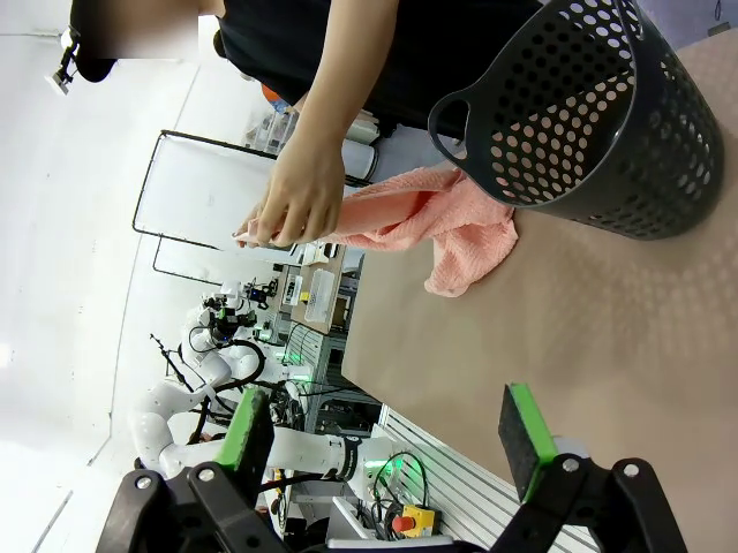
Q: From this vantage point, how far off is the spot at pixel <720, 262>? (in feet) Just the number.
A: 1.0
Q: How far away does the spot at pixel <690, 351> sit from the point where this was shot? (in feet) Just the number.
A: 1.1
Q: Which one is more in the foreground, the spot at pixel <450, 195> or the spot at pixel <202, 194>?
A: spot at pixel <450, 195>
